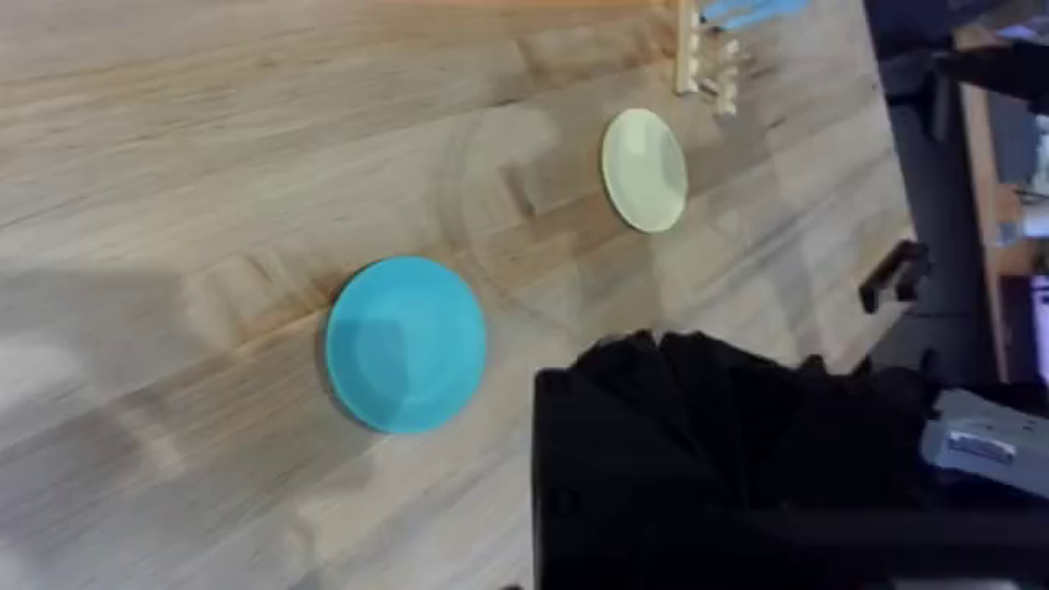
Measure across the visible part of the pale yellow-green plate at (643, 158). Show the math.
Physical size ≈ 11.3 cm
Opposite edges: (629, 109), (659, 230)
Size in the image = √((659 - 629)² + (230 - 109)²) = 125 px
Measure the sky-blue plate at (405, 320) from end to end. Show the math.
Physical size ≈ 11.3 cm
Opposite edges: (405, 258), (405, 431)
Size in the image = 431 - 258 = 173 px
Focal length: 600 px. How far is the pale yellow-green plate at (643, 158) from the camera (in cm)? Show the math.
Distance = focal length · physical size / size in the image = 600 · 11.3 / 125 = 54.2 cm
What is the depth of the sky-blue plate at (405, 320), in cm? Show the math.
Distance = focal length · physical size / size in the image = 600 · 11.3 / 173 = 39.2 cm
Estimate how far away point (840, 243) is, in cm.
79.3
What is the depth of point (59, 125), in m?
0.29
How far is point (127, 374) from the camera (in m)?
0.30
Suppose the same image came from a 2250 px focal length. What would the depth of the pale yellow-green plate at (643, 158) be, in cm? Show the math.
Distance = focal length · physical size / size in the image = 2250 · 11.3 / 125 = 203.4 cm
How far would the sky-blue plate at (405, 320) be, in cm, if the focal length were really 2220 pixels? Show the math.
Distance = focal length · physical size / size in the image = 2220 · 11.3 / 173 = 145.0 cm
